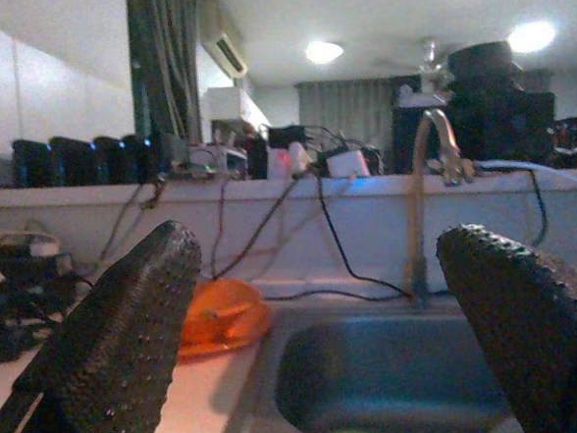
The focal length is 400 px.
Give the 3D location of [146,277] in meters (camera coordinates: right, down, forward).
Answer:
(-0.027, 0.011, 0.074)

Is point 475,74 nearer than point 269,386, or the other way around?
point 269,386

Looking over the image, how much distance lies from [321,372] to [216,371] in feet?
0.688

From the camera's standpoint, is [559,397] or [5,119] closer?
[559,397]

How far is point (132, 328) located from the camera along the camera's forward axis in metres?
0.067

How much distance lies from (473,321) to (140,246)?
75mm

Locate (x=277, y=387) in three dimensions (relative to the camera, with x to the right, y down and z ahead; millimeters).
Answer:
(-13, 196, 454)

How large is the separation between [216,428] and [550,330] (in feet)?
1.241

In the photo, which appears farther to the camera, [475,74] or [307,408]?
[475,74]

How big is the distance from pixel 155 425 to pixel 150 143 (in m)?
0.785

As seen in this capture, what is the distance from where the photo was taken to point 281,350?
0.545m

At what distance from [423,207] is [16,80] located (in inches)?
36.87

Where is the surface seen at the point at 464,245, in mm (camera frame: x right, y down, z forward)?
(40, 7, 88)

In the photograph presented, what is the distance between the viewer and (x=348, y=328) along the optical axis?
0.654 meters

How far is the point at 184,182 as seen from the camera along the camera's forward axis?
28.38 inches

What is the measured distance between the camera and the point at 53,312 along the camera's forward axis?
70.0cm

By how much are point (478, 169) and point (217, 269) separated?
1.597ft

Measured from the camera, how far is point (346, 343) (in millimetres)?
651

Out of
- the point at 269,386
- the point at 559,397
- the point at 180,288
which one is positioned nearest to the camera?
the point at 559,397

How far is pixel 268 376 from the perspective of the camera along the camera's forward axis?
469 mm

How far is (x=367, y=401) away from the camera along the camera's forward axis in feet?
2.111

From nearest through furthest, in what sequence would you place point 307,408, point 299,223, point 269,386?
point 269,386
point 307,408
point 299,223

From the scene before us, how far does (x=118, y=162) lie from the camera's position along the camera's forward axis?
0.826m
